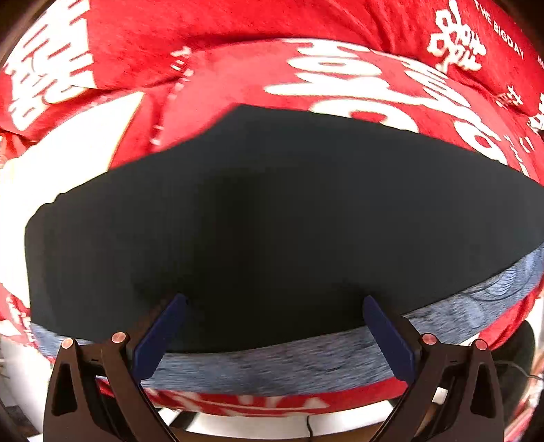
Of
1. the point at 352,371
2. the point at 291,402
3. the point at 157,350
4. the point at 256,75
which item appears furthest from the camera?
the point at 256,75

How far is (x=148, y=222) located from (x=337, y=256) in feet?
0.440

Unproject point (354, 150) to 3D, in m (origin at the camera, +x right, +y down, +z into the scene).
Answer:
(0.063, -0.055, 0.149)

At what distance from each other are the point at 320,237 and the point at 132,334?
0.375 feet

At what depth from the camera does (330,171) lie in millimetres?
144

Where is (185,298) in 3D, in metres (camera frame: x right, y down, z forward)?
(-0.050, 0.044, 0.108)

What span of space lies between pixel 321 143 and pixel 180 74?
0.318 metres

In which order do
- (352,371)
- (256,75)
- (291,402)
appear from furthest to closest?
1. (256,75)
2. (291,402)
3. (352,371)

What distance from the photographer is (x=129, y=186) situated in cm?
14.9

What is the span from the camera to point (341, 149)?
0.491ft

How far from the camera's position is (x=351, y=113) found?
182mm

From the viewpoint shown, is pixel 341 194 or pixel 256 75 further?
pixel 256 75

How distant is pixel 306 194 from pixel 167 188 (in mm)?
102

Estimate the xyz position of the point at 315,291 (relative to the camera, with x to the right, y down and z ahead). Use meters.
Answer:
(0.026, 0.041, 0.118)

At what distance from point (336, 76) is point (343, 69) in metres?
0.033

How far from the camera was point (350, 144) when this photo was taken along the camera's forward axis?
0.497ft

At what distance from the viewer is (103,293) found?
125 mm

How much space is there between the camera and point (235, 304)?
0.385 feet

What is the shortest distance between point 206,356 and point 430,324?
0.510 ft

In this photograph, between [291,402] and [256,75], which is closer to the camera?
[291,402]

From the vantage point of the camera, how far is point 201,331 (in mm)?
113

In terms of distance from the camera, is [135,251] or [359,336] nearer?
[359,336]

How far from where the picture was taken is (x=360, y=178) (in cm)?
14.1
